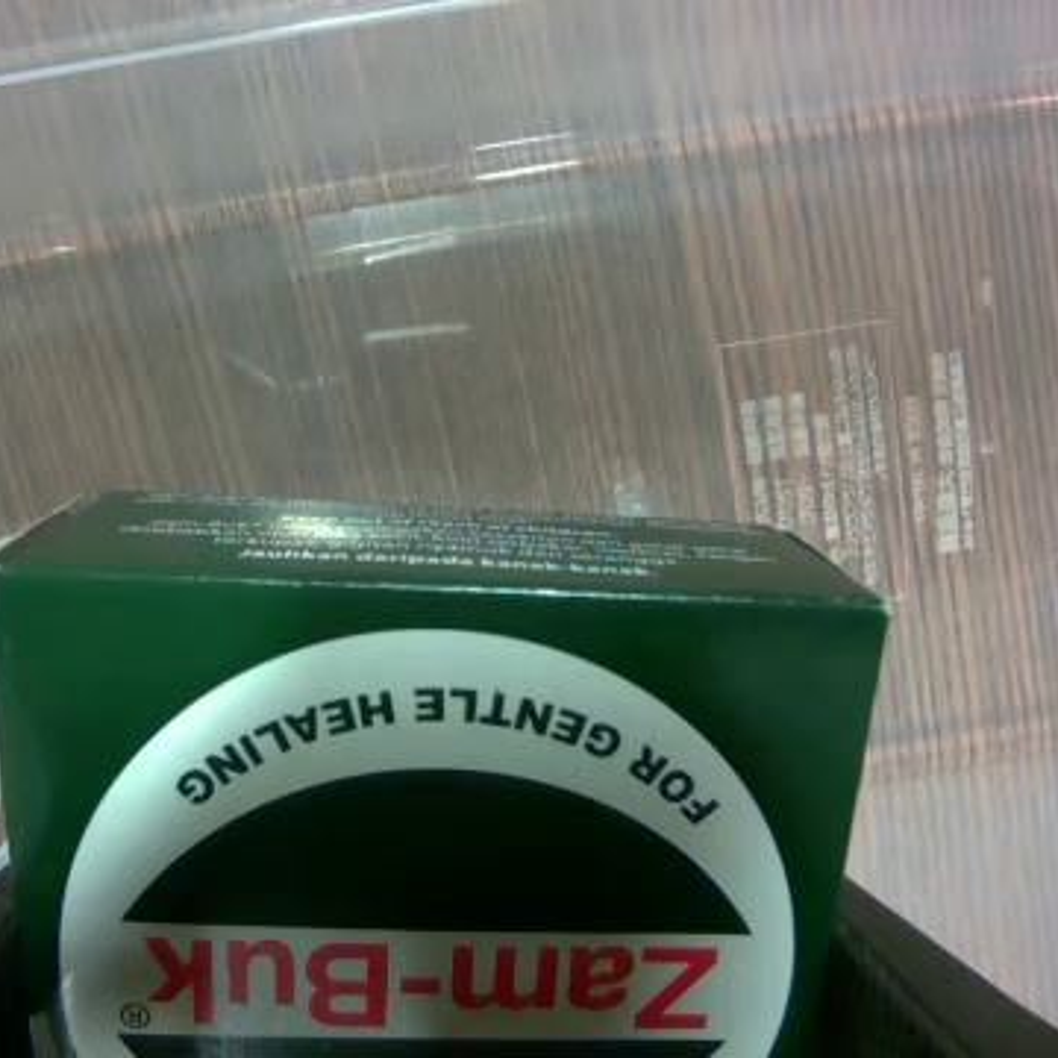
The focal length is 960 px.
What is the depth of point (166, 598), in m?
0.066
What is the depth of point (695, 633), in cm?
6.8
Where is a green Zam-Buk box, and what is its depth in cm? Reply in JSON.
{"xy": [436, 750], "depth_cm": 6.8}
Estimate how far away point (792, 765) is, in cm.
7.0
